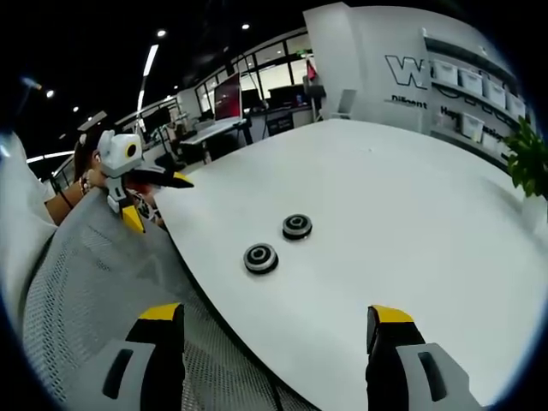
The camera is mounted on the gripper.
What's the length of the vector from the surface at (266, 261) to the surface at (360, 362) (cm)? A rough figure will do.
16 centimeters.
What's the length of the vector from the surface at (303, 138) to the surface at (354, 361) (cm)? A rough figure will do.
76 centimeters.
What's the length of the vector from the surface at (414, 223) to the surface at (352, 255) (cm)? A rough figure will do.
14 centimeters.
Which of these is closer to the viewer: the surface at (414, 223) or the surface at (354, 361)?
The surface at (354, 361).
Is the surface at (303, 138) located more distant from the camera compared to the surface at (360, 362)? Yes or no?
Yes.
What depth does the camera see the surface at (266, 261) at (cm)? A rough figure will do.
22 centimeters.
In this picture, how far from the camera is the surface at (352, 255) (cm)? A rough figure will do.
22 centimeters.
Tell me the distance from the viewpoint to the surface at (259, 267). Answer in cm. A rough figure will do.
21 centimeters.
